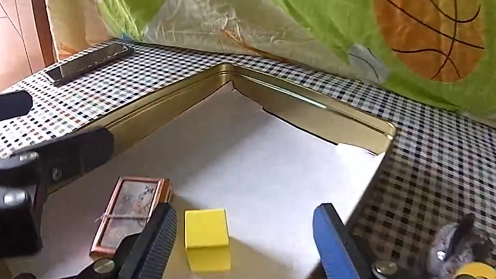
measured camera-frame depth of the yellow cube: 159 mm.
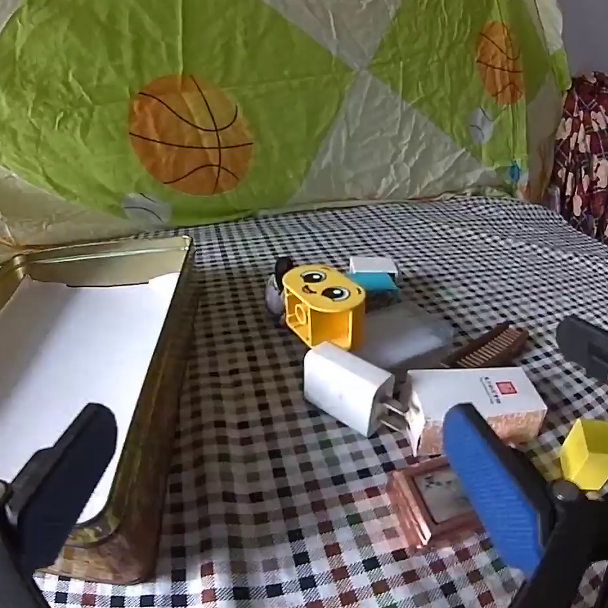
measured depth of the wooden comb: 247 mm.
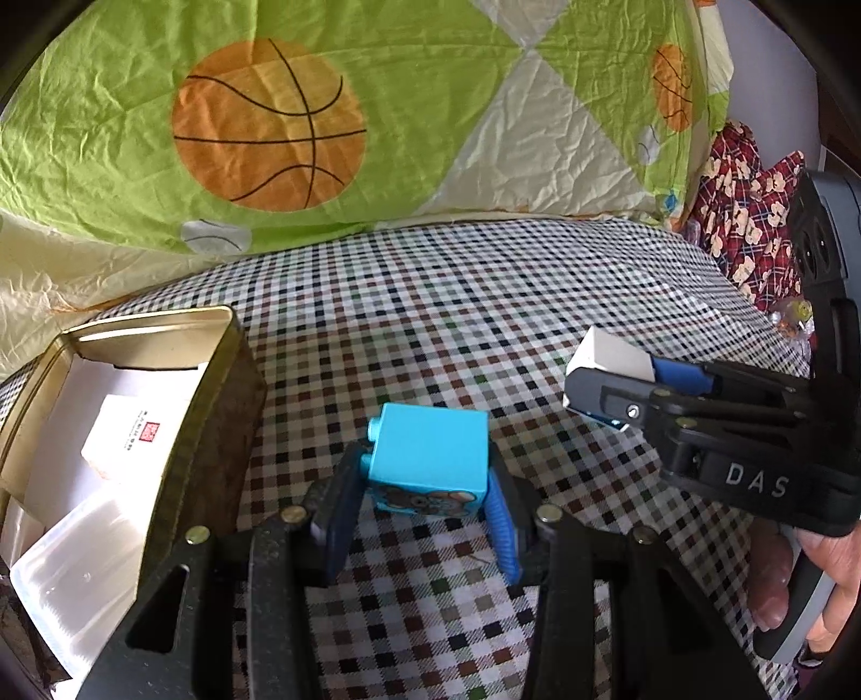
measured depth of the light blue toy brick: 102 mm.
